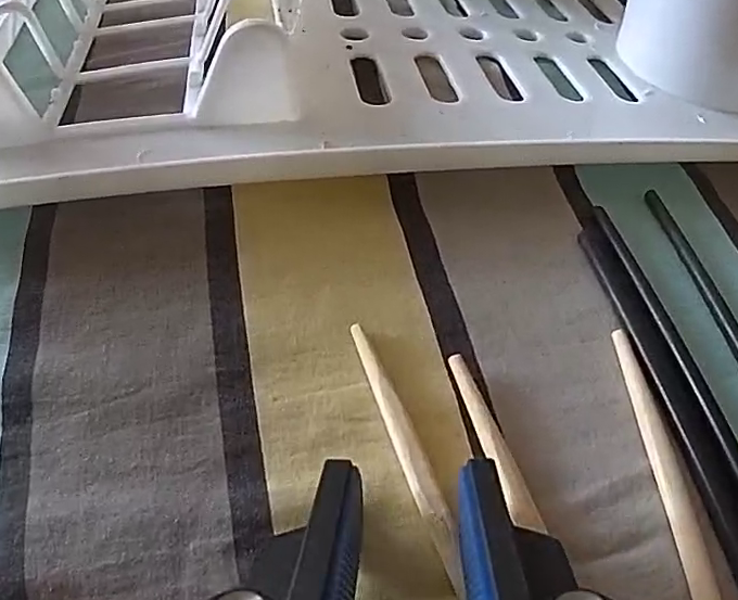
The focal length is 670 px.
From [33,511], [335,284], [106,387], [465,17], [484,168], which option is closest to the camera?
[33,511]

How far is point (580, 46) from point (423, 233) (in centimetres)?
12.8

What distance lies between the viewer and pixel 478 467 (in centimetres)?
11.5

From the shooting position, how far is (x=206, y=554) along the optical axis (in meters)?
0.121

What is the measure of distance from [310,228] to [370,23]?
4.33 inches

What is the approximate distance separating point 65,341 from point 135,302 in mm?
20

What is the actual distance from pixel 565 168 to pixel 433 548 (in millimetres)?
130

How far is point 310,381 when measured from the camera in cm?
14.9

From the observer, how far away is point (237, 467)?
13.4 centimetres

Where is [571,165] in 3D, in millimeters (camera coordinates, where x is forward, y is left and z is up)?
(205, -65, 44)

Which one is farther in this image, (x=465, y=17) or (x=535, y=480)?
(x=465, y=17)

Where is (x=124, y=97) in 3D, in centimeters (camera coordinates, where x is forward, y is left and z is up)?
(20.3, 8.1, 6.7)

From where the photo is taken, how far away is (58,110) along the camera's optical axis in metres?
0.190

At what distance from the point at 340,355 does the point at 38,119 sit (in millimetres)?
116

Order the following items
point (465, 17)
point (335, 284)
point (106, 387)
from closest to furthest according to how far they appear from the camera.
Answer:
point (106, 387), point (335, 284), point (465, 17)

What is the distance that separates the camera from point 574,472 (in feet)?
0.456

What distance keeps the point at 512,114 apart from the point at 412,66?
4.2cm

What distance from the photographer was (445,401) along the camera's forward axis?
5.84 inches

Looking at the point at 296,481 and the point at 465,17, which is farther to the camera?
the point at 465,17

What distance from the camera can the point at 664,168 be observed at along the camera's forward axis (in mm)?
210

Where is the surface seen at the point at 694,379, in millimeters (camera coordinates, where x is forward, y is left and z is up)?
(152, -81, -20)

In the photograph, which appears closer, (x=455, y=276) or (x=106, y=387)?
(x=106, y=387)

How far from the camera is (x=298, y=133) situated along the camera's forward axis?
0.189m
